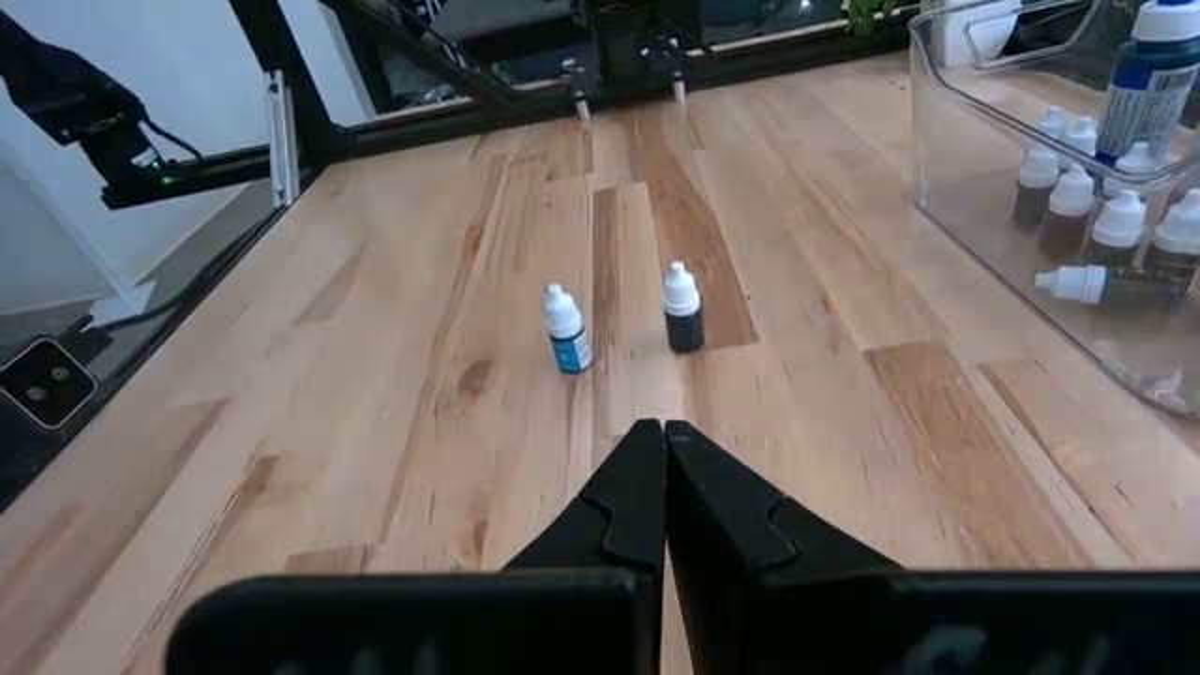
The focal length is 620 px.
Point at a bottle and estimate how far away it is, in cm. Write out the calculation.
Location: (565, 319)
Edges: (552, 284), (579, 371)
Apparent span = √((579 − 552)² + (371 − 284)²) = 91 px
True span ≈ 4.9 cm
Depth = focal length × true span / apparent span = 620 × 4.9 / 91 = 33.4 cm
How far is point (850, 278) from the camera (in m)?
0.345
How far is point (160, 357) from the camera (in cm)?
42.5
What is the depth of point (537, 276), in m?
0.415
